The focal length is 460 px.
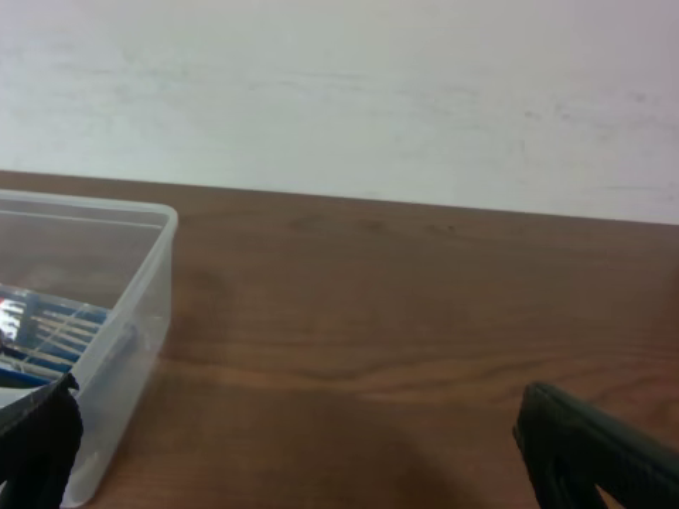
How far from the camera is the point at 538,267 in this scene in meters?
0.51

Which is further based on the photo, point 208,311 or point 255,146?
point 255,146

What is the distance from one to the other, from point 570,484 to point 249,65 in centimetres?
53.1

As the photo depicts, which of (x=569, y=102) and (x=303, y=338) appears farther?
(x=569, y=102)

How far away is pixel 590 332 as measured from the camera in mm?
420

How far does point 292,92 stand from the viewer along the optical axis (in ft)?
1.78

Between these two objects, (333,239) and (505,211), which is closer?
(333,239)

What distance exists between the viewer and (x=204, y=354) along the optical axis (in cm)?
33.6

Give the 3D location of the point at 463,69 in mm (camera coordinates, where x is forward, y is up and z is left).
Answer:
(541, 212, -140)

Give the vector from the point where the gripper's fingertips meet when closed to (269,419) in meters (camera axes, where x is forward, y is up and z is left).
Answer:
(0.199, -0.072, 0.036)

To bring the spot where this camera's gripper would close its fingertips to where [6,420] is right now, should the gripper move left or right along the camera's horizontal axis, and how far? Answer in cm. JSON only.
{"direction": "left", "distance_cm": 4.6}

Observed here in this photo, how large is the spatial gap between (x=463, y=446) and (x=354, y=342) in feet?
0.36

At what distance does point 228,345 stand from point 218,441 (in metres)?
0.09

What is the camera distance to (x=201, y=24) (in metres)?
0.50

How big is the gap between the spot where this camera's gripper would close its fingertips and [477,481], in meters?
0.23

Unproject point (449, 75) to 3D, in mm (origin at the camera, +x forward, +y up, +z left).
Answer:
(543, 207, -125)

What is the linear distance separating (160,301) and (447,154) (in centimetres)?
41.4

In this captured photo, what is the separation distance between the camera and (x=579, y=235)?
0.59 meters

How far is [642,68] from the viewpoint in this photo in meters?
0.55

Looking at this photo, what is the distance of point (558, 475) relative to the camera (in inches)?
3.31

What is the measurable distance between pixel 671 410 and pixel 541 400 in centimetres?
33.7

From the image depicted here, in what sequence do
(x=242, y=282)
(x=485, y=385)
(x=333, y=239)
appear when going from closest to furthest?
(x=485, y=385) < (x=242, y=282) < (x=333, y=239)

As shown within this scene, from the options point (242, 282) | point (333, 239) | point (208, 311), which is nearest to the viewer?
point (208, 311)

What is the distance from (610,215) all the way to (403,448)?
509mm

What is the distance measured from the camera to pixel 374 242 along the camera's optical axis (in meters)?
0.52

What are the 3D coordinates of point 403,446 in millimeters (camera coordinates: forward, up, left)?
(291, -119, -39)

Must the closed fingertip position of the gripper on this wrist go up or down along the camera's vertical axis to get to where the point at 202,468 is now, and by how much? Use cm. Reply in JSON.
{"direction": "down", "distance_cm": 8.9}
